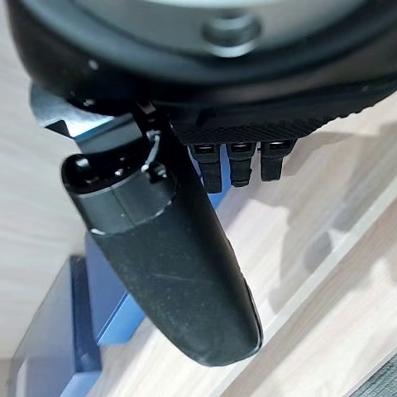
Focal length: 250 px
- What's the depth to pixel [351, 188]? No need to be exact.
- 14 cm
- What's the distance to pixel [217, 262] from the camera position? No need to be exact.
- 7 cm
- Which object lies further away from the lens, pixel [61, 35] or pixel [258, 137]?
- Pixel [258, 137]
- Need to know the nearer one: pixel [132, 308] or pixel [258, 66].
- Pixel [258, 66]
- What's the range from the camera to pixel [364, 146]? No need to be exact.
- 14 cm
